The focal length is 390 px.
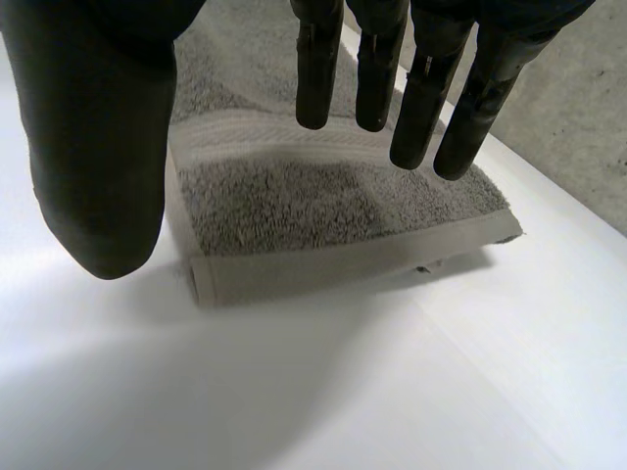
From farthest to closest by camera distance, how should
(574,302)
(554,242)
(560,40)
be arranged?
1. (560,40)
2. (554,242)
3. (574,302)

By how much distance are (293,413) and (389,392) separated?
40 millimetres

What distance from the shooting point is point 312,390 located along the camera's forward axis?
13.6 cm

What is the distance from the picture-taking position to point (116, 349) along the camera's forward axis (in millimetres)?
124

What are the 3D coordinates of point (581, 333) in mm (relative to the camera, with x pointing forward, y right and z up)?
(247, 176, -66)

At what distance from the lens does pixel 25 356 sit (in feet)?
0.374

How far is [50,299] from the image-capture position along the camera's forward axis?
12.8 cm

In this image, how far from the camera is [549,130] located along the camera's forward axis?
23.59 inches

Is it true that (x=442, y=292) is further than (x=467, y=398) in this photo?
Yes

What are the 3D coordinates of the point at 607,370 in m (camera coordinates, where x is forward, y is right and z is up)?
(0.230, 0.179, -0.084)

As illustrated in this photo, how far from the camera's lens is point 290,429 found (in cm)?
12.5

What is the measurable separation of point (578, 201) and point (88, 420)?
0.681m

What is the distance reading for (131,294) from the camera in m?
0.139

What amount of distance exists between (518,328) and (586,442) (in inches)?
2.32

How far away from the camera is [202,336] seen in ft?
0.447

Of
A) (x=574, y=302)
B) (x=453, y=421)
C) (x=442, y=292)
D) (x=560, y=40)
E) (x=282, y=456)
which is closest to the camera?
(x=282, y=456)

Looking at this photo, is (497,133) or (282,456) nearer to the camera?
(282,456)

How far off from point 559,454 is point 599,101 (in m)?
0.575

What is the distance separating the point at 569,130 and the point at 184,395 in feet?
2.184

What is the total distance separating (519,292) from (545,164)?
0.461 m

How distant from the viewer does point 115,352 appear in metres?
0.123

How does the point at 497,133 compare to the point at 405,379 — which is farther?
the point at 497,133

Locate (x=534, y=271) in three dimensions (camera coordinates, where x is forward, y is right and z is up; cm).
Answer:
(28.3, 16.6, -2.9)
